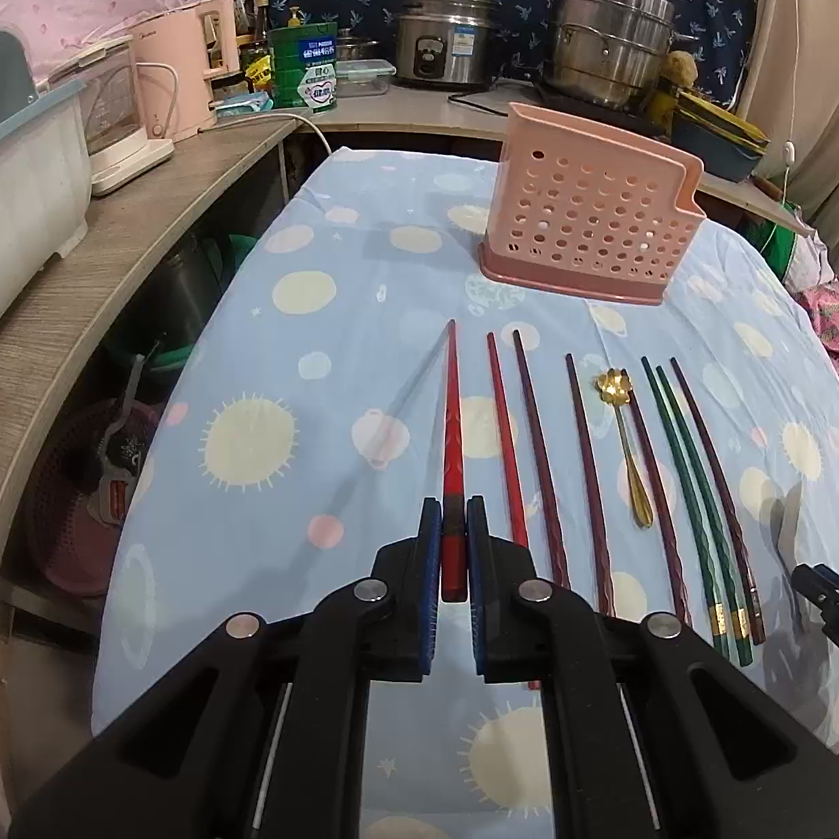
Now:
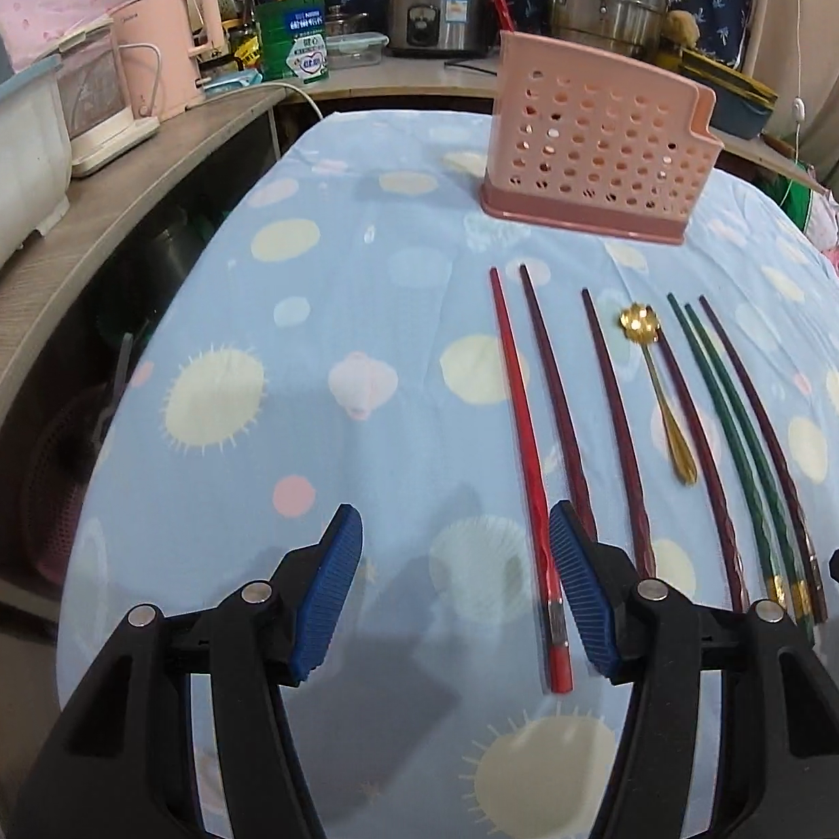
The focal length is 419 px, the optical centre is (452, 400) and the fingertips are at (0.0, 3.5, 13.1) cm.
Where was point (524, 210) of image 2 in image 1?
[519, 274]
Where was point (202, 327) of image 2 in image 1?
[233, 373]
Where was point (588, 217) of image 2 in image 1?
[577, 282]
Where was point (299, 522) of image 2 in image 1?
[330, 553]
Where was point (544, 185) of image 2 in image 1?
[538, 253]
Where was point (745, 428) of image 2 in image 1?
[699, 479]
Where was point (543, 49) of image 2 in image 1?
[545, 130]
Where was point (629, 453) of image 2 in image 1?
[596, 501]
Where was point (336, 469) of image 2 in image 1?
[359, 509]
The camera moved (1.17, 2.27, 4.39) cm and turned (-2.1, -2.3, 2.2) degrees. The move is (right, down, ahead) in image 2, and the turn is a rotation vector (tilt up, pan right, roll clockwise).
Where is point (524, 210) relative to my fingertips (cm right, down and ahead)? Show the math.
In image 1: (519, 274)
Lens distortion: too large to triangulate
Depth ~ 29.4 cm
Right of the camera ~ 5.4 cm
Down from the camera ~ -14.5 cm
From the fingertips = (right, down, depth) - fingertips = (5.4, -14.5, 29.4) - (0.0, 3.5, 13.1) = (5.4, -18.0, 16.3) cm
Between the fingers? no
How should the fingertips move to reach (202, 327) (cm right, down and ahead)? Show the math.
In image 1: (233, 373)
Lens distortion: too large to triangulate
Depth ~ 22.3 cm
Right of the camera ~ -15.5 cm
Down from the camera ~ -4.5 cm
From the fingertips = (right, down, depth) - fingertips = (-15.5, -4.5, 22.3) - (0.0, 3.5, 13.1) = (-15.5, -8.0, 9.2) cm
Between the fingers? no
